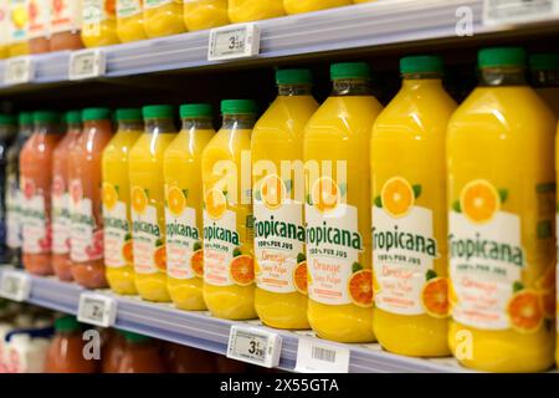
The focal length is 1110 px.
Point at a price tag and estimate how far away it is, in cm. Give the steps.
Pixel: (321, 357)
Edge pixels: (297, 355), (348, 361)
Size in pixels = sqrt((348 - 297)^2 + (361 - 355)^2) = 51 px
Actual size ≈ 4.7 cm
Distance = focal length * actual size / size in pixels = 1110 * 4.7 / 51 = 102.3 cm
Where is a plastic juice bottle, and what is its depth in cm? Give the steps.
Pixel: (502, 222)
Edge pixels: (502, 50), (502, 371)
Size in pixels = 371 - 50 = 321 px
Actual size ≈ 26.0 cm
Distance = focal length * actual size / size in pixels = 1110 * 26.0 / 321 = 89.9 cm
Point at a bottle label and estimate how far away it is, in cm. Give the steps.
Pixel: (405, 253)
Edge pixels: (393, 178), (415, 314)
Size in pixels = sqrt((415 - 393)^2 + (314 - 178)^2) = 138 px
Actual size ≈ 11.8 cm
Distance = focal length * actual size / size in pixels = 1110 * 11.8 / 138 = 94.9 cm
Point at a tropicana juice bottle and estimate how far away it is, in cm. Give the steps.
Pixel: (410, 213)
Edge pixels: (408, 355), (415, 56)
Size in pixels = sqrt((415 - 408)^2 + (355 - 56)^2) = 299 px
Actual size ≈ 25.7 cm
Distance = focal length * actual size / size in pixels = 1110 * 25.7 / 299 = 95.4 cm
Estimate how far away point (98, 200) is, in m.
1.312
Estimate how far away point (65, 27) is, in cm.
132.2
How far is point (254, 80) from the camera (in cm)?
138.0
